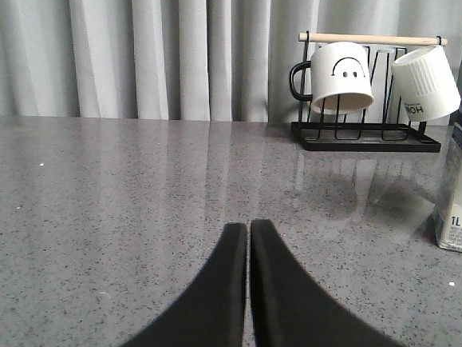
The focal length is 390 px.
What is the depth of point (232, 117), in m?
0.805
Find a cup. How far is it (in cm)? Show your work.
Position in the image: (339, 69)
Opposite edges: (324, 46), (335, 113)
Span in the image = √((335 - 324)² + (113 - 46)²) = 68 px
Physical span ≈ 11.0 cm
Depth = focal length × physical span / span in the image = 390 × 11.0 / 68 = 63.1 cm
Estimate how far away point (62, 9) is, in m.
0.704
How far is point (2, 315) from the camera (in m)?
0.268
